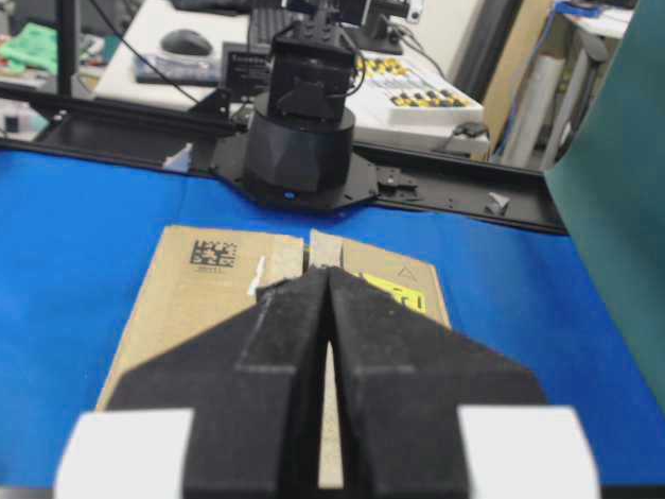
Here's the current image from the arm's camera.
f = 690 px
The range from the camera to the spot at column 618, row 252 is 75 cm.
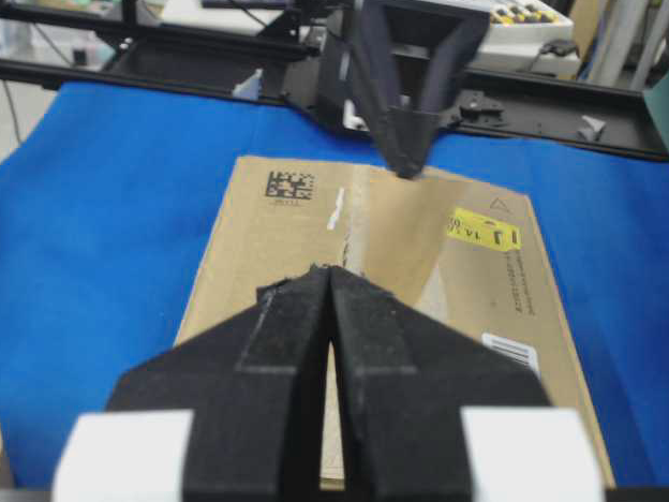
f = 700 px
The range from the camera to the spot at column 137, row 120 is 73 cm.
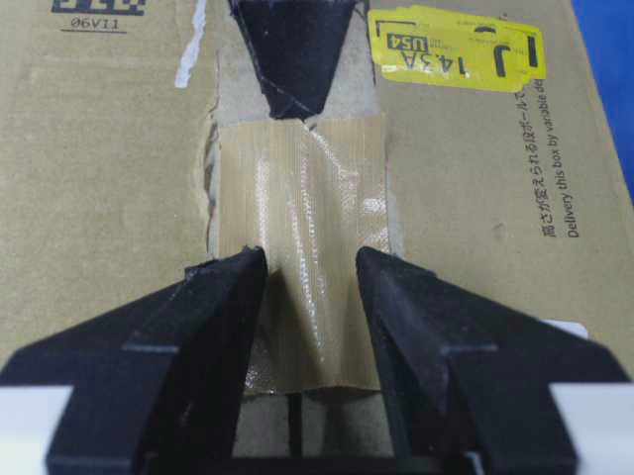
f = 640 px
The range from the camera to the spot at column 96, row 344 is 10 cm.
